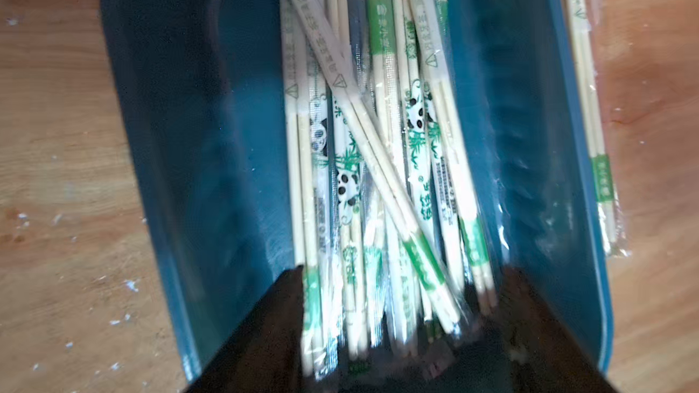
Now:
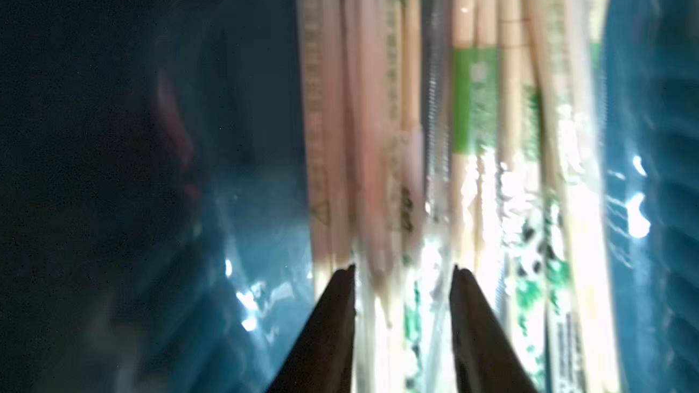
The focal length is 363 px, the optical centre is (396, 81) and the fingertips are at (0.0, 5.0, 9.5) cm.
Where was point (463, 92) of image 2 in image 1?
[374, 21]
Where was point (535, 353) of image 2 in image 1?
[423, 182]
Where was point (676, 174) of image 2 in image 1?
[493, 72]
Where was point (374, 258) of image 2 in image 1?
[327, 108]
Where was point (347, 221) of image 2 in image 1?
[307, 93]
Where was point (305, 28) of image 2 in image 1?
out of view
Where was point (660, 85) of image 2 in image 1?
[480, 24]
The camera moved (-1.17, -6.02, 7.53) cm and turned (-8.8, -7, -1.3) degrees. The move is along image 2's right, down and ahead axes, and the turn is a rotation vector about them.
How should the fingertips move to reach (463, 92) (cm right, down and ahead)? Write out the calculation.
Match in image 1: (374, 21)
Lens distortion: small
With the camera's turn undone = (374, 21) rotated by (8.8, 7, 1.3) degrees = (421, -38)
Shift in y = -38 - 92 = -130 px
Pixels from centre = -38 - 81 = -119 px
Depth = (focal length * move down - pixels from centre * move ahead) / shift = (363 * (-6.02) - (-119) * 7.53) / (-130) = (-2185.26 - (-896.07)) / (-130) = -1289.19 / (-130) = 9.9 cm
Right of the camera = (x - centre x) * depth / focal length = (463 - 396) * 9.9 / 363 = 1.8 cm
Down from the camera = (y - centre y) * depth / focal length = (92 - 81) * 9.9 / 363 = 0.3 cm
Offset = (right, down, depth) - fingertips = (1.8, 0.3, 9.9) - (0.0, 5.0, 9.5) = (1.8, -4.7, 0.4) cm
Between the fingers? no
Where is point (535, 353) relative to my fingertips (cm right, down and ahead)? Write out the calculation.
Match in image 1: (423, 182)
Lens distortion: small
With the camera's turn undone = (423, 182) rotated by (8.8, 7, 1.3) degrees = (465, 126)
Shift in y = 126 - 353 = -227 px
Pixels from centre = 126 - 81 = 45 px
Depth = (focal length * move down - pixels from centre * move ahead) / shift = (363 * (-6.02) - 45 * 7.53) / (-227) = (-2185.26 - 338.85) / (-227) = -2524.11 / (-227) = 11.1 cm
Right of the camera: about 4.3 cm
Down from the camera: about 7.8 cm
Offset = (right, down, depth) - fingertips = (4.3, 7.8, 11.1) - (0.0, 5.0, 9.5) = (4.3, 2.8, 1.6) cm
Between the fingers? no
